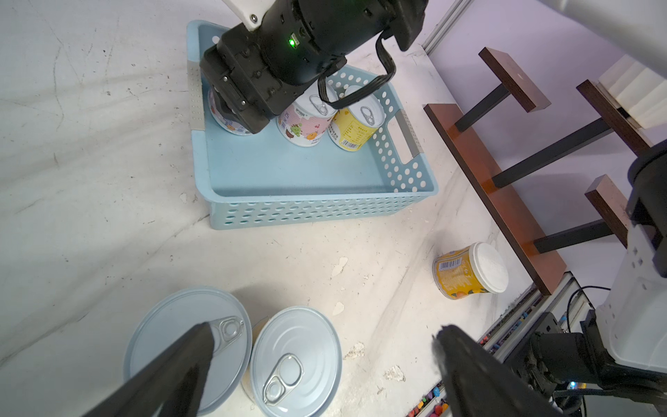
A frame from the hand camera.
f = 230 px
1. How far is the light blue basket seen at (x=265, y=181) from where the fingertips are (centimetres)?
23.6 centimetres
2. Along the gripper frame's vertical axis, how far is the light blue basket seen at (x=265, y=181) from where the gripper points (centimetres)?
Down 2.3 centimetres
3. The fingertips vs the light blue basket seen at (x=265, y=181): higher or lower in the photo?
Lower
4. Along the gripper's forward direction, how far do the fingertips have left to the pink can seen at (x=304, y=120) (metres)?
0.268 metres
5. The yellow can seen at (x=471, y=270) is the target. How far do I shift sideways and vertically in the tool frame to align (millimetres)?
Right 194 millimetres and down 128 millimetres
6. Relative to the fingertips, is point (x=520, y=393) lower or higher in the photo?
Lower
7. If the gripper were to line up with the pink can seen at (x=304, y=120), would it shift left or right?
Left
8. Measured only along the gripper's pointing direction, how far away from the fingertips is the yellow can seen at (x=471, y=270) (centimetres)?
18.3 centimetres
